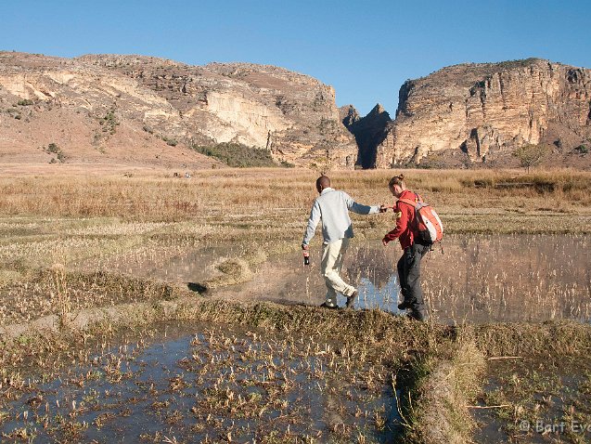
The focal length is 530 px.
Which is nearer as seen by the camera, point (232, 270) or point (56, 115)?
point (232, 270)

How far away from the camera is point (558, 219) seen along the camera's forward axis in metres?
21.0

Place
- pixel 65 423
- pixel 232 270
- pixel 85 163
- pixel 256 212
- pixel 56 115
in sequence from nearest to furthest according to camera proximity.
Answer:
pixel 65 423 → pixel 232 270 → pixel 256 212 → pixel 85 163 → pixel 56 115

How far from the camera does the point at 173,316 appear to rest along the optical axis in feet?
28.2

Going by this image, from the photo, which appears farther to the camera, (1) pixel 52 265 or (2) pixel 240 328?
(1) pixel 52 265

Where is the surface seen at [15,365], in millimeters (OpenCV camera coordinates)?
(-3466, 1773, 6509)

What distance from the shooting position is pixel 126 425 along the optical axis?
491 centimetres

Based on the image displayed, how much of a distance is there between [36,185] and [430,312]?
3058 centimetres

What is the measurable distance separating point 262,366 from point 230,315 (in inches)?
84.3

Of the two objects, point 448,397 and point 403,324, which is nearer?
point 448,397

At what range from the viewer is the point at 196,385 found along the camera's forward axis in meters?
5.85

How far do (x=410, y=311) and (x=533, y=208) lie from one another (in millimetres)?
20977

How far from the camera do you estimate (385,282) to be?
436 inches

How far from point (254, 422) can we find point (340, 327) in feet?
9.51

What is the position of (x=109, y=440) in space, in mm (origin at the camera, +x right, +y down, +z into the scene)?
(-1642, 1923, 4643)

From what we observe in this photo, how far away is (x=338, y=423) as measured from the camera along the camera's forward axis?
4955mm

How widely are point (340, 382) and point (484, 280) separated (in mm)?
6117

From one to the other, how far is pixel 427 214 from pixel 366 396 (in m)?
3.06

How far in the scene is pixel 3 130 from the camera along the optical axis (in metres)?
68.9

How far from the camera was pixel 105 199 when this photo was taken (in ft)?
86.6

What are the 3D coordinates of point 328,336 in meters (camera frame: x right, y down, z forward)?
(0.47, 1.63, 7.55)

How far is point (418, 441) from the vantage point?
14.5 feet

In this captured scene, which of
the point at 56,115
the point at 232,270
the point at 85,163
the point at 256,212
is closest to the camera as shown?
the point at 232,270
